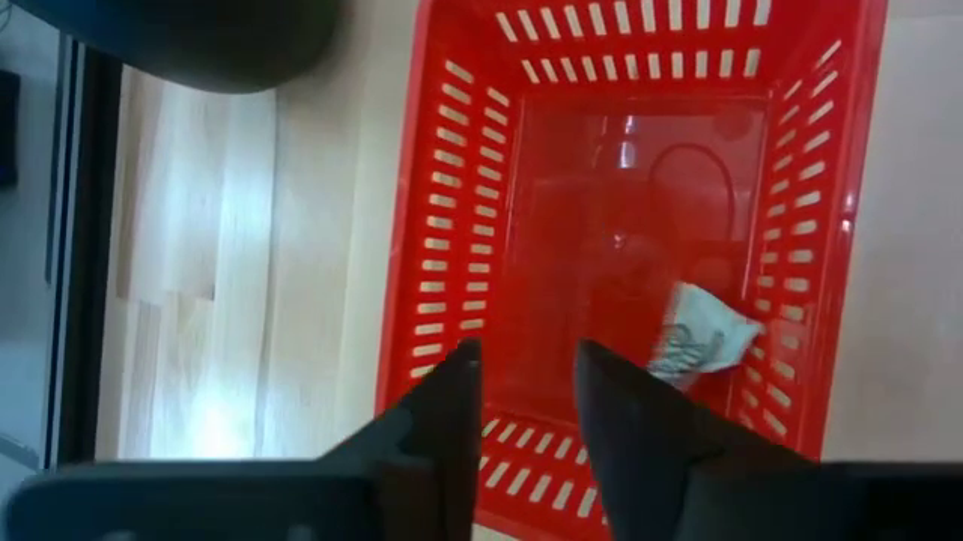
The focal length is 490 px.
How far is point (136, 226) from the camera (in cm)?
28.5
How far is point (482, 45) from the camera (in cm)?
15.6
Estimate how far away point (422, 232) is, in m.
0.15
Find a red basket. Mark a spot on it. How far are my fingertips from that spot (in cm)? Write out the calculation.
Where the fingertips would meet: pixel (530, 360), depth ~ 11.0 cm
Red basket: pixel (452, 226), depth ~ 16.3 cm
Ahead = object depth - fingertip depth = 16.3 - 11.0 = 5.3 cm
Right of the fingertips ~ -2.1 cm
Down from the fingertips ~ -3.5 cm
Distance = sqrt(ahead**2 + right**2 + down**2) = sqrt(5.3**2 + (-2.1)**2 + (-3.5)**2) = 6.7 cm
